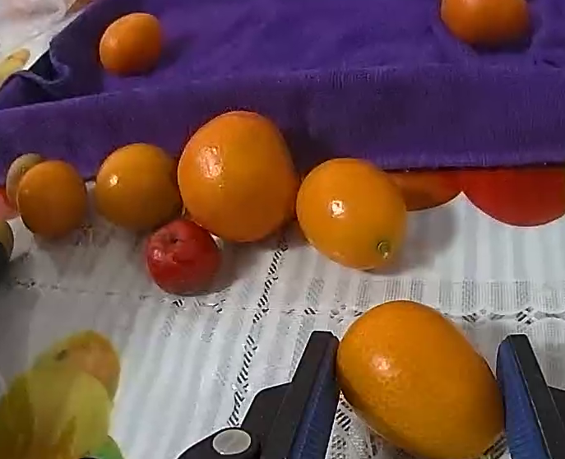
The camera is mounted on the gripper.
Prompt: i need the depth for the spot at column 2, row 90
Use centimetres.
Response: Depth: 25.3 cm.

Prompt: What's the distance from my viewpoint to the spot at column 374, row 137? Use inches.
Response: It's 6.8 in away.

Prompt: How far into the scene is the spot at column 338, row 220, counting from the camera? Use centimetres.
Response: The camera is 14.5 cm from the spot at column 338, row 220.

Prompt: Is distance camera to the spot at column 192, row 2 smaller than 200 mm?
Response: No.

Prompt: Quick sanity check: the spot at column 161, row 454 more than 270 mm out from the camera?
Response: No.

